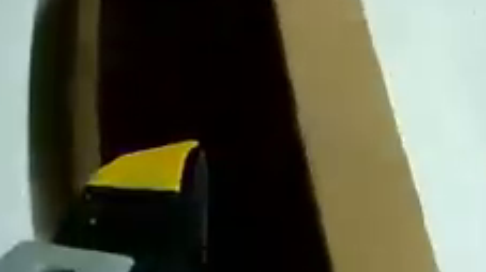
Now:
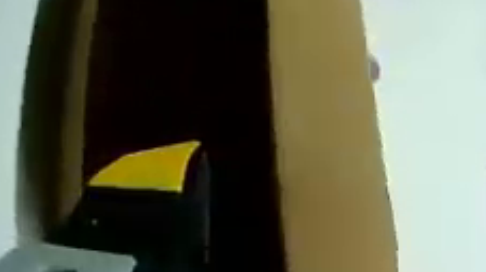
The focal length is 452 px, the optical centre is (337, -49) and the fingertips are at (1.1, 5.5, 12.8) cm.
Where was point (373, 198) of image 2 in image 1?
[400, 184]
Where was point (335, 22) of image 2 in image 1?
[340, 14]
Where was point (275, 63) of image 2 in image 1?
[289, 57]
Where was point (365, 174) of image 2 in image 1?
[389, 161]
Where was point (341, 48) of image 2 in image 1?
[350, 39]
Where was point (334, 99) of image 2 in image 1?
[351, 89]
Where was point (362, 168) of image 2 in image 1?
[387, 155]
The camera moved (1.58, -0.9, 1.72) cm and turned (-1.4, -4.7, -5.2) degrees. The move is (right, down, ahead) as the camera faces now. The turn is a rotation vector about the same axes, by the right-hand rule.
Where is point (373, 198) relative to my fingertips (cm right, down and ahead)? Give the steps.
Same point in image 1: (400, 184)
Lens distortion: too large to triangulate
Depth by eye ≈ 14.0 cm
Right of the camera ≈ 1.2 cm
Down from the camera ≈ 8.6 cm
From the fingertips = (right, down, depth) - fingertips = (1.2, 8.6, 14.0) - (1.1, 5.5, 12.8) = (0.1, 3.1, 1.2) cm
Between the fingers? no
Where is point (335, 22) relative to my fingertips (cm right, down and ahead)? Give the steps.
Same point in image 1: (340, 14)
Lens distortion: small
Corrected for the turn = (340, 14) rotated by (1.4, 4.7, 5.2) degrees = (372, 5)
Parallax in x = 372 - 335 = 37 px
Pixels from centre = 372 - 337 = 35 px
Depth = (focal length × move right - pixels from centre × move ahead) / parallax = (452 × 1.58 - 35 × 1.72) / 37 = (714.16 - 60.2) / 37 = 653.96 / 37 = 17.7 cm
Right of the camera = (x - centre x) × depth / focal length = (335 - 337) × 17.7 / 452 = -0.1 cm
Down from the camera = (y - centre y) × depth / focal length = (22 - (-49)) × 17.7 / 452 = 2.8 cm
From the fingertips = (right, down, depth) - fingertips = (-0.1, 2.8, 17.7) - (1.1, 5.5, 12.8) = (-1.2, -2.7, 4.9) cm
Between the fingers? no
